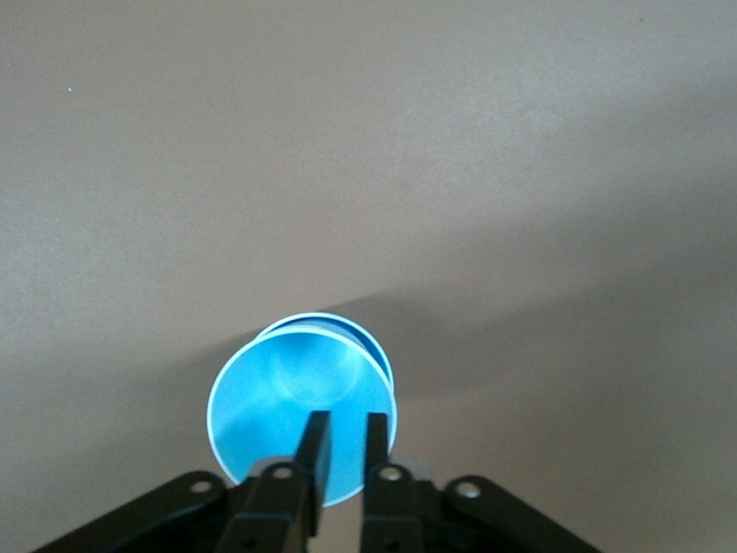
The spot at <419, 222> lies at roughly 303 mm from the camera.
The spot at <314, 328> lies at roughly 215 mm from the camera.
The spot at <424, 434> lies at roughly 315 mm from the camera.
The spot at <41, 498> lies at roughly 287 mm from the camera.
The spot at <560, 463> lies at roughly 329 mm from the camera.
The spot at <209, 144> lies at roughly 284 mm from the camera.
